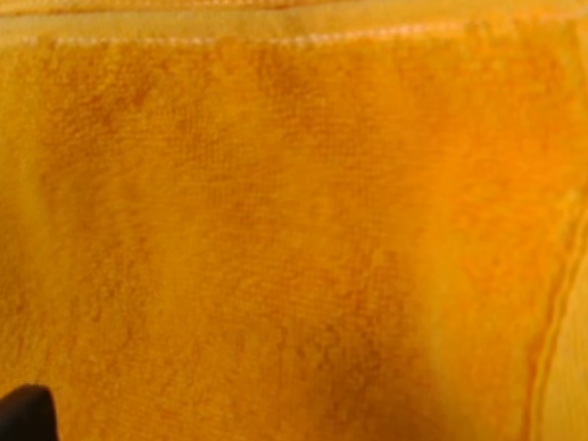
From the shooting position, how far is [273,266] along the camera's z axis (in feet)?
0.47

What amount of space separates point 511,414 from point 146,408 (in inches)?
3.26

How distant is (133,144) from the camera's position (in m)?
0.16

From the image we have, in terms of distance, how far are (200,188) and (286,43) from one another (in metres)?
0.04

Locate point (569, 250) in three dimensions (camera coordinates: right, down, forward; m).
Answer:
(0.046, 0.005, 0.115)

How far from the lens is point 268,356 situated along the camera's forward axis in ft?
0.47

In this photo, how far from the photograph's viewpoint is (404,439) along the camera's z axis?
13.2cm

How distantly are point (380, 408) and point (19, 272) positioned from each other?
0.323ft

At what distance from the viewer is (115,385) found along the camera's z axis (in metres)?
0.17

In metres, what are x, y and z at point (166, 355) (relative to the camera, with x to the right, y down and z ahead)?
(-0.029, 0.030, 0.156)

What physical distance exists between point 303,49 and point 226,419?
0.261ft

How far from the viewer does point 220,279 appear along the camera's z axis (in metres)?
0.15

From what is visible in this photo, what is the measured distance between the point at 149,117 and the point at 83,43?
0.075ft

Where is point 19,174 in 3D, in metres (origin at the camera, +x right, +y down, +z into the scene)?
(-0.067, -0.011, 0.172)

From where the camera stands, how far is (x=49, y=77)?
16.3 cm

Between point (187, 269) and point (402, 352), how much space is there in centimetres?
5.1

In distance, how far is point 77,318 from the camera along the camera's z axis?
0.17m

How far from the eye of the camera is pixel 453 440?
5.01 inches
